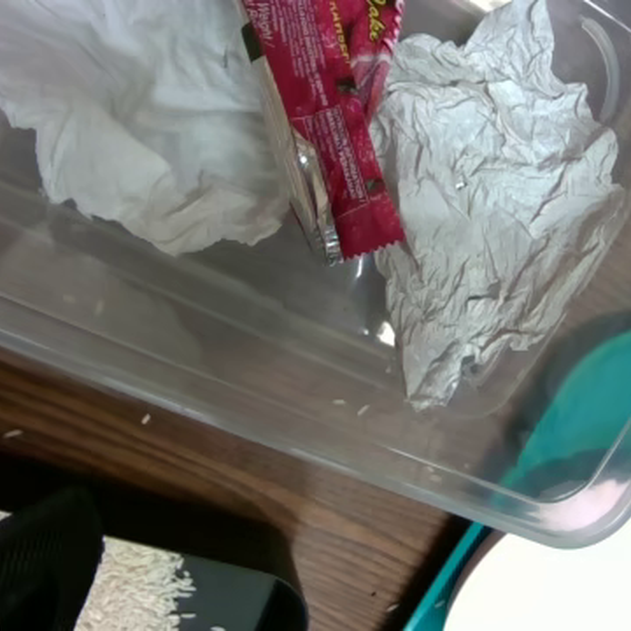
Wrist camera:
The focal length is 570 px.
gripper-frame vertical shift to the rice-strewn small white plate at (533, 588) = Down by 179 mm
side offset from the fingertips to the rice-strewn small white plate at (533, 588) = Right by 82 mm
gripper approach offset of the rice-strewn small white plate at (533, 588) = 128 mm
